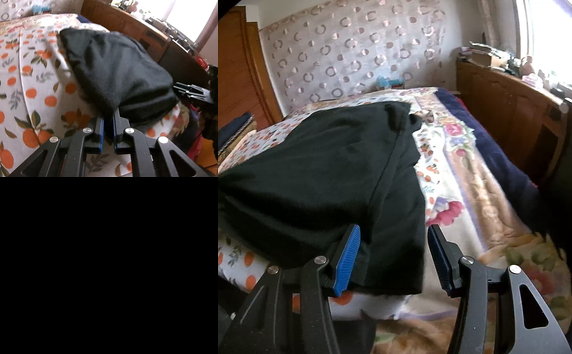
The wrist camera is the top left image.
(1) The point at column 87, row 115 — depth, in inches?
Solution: 6.6 inches from the camera.
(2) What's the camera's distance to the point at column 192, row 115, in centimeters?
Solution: Somewhere near 59.5 centimeters.
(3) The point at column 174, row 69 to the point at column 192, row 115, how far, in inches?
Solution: The distance is about 14.8 inches.
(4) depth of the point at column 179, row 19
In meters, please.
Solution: About 1.128 meters from the camera.
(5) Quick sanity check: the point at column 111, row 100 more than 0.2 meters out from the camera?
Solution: nope
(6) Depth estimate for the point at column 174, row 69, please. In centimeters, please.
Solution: Around 72.1 centimeters.
